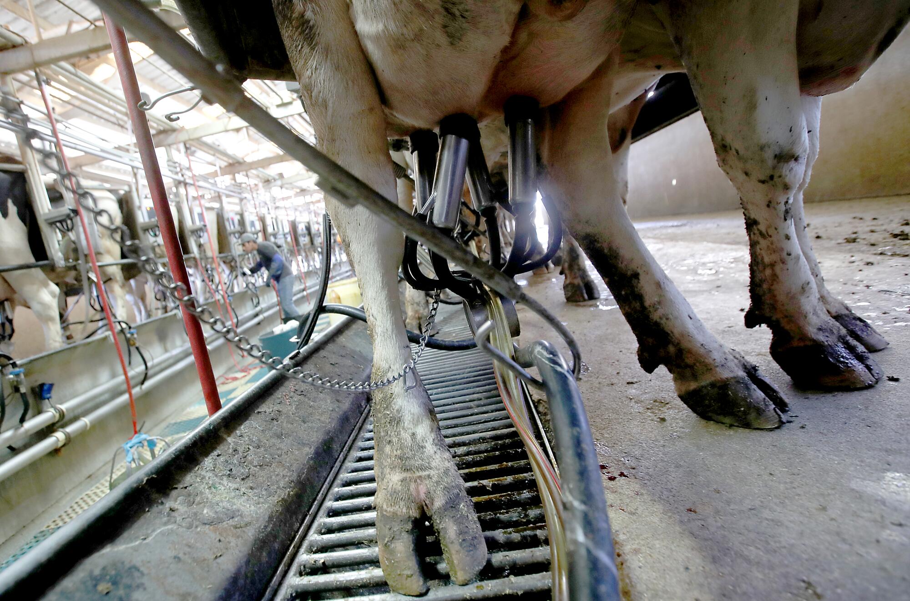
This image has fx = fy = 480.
> How far away from the viewer does the red painted pipe at (161, 209) sit in centimetres? Digits only.
94.4
